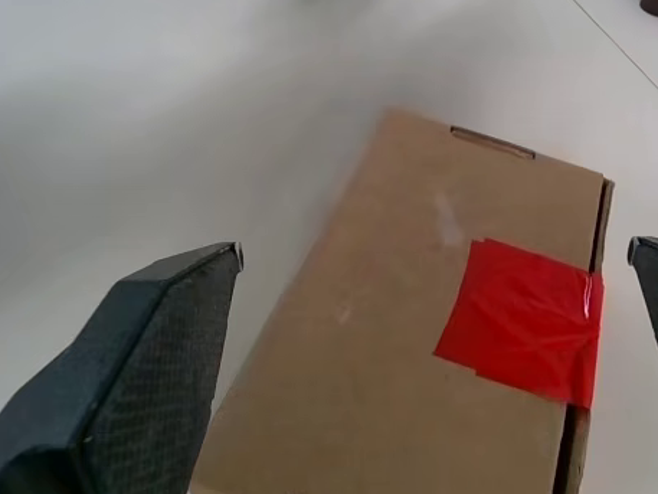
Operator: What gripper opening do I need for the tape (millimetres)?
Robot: 43
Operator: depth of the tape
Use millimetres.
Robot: 168
